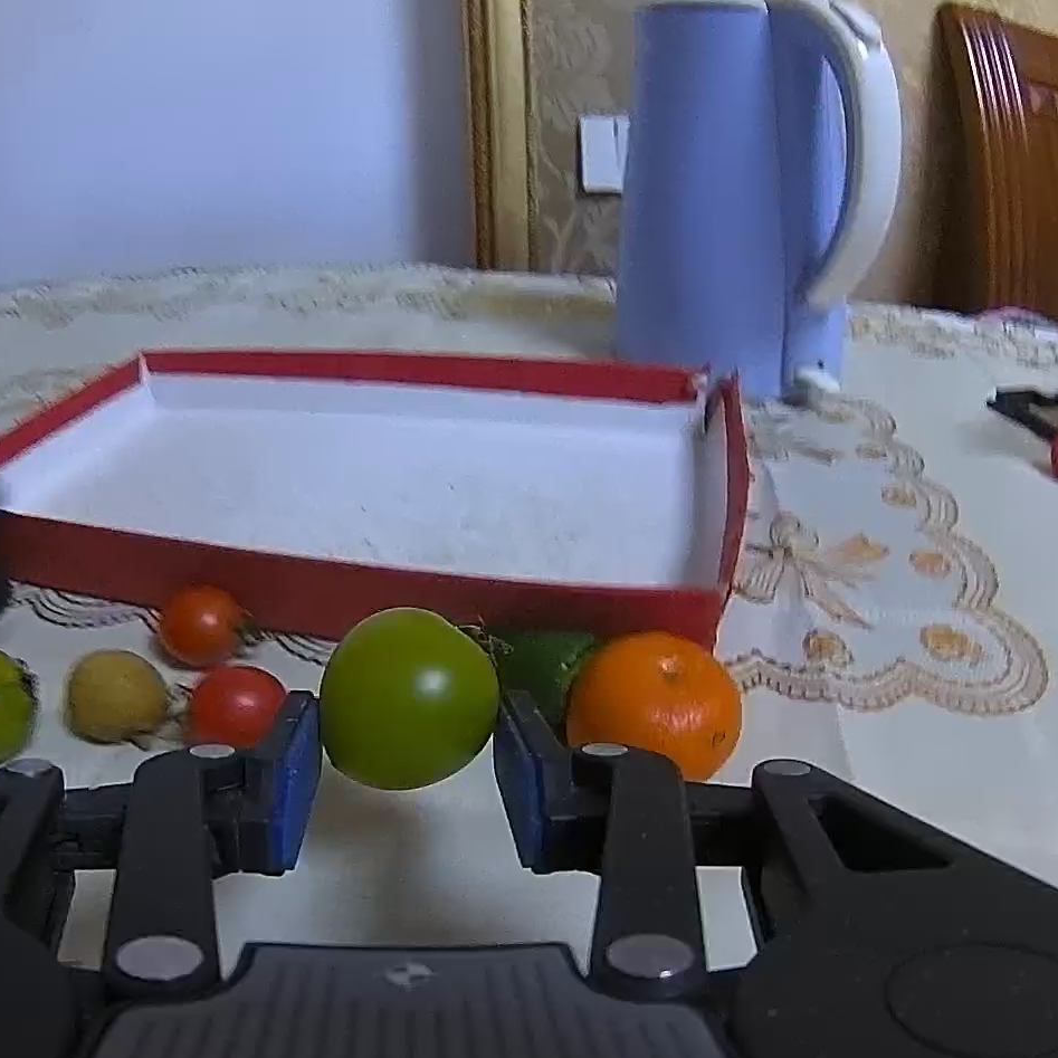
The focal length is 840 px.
Suppose the green fruit at <406, 707> exactly fills one box and the blue kettle exactly fills another. Which box holds the blue kettle, the smaller box or the bigger box? The bigger box
In a copy of this image mirrored left-to-right, is the blue kettle to the right or left of the green fruit at <406, 707>? Left
In the camera's view, which way would the blue kettle need to slide to line up with the green fruit at <406, 707>: right or left? Left
If a flash went off at the camera, which object would its light reach first, the green fruit at <406, 707> or the blue kettle? The green fruit
Is the statement that the green fruit at <406, 707> outsizes the blue kettle in real life untrue? Yes
